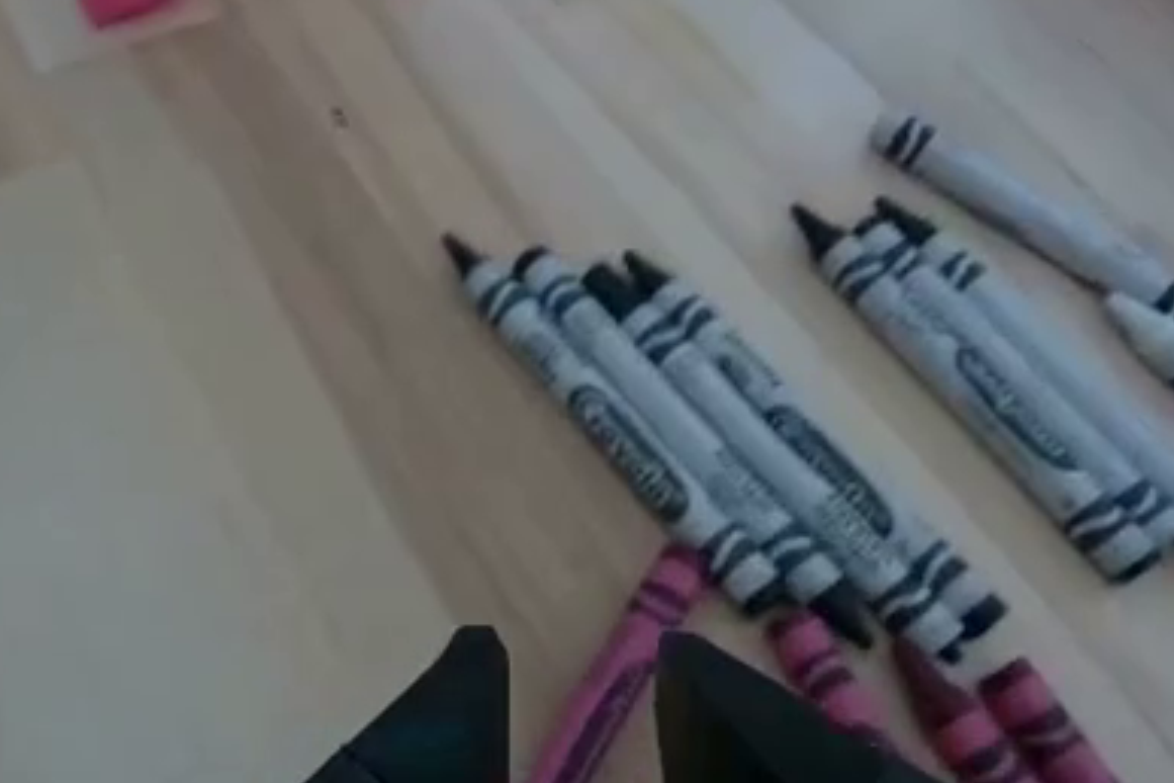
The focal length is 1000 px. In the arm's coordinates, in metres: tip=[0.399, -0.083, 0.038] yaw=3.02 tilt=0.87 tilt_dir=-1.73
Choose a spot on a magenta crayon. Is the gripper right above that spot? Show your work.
Magenta crayon: pixel (587, 717)
Spot straight below the gripper: (558, 764)
Offset right in the picture ≈ 0.005 m
Offset up in the picture ≈ 0.007 m
Picture right, in the arm's axes = (cos(yaw), sin(yaw)) = (cos(3.02), sin(3.02)) = (-0.993, 0.121)
Picture up, in the arm's axes = (-sin(yaw), cos(yaw)) = (-0.121, -0.993)
Move = offset right * picture right + offset up * picture up = 0.005 * (-0.993, 0.121) + 0.007 * (-0.121, -0.993) = (-0.006, -0.006) m
New position = tip + move = (0.399, -0.083) + (-0.006, -0.006) = (0.393, -0.089) m
Length of the move = sqrt((-0.006)^2 + (-0.006)^2) = 0.008 m
Lined up (within 0.02 m)? 0.008 < 0.02, so yes
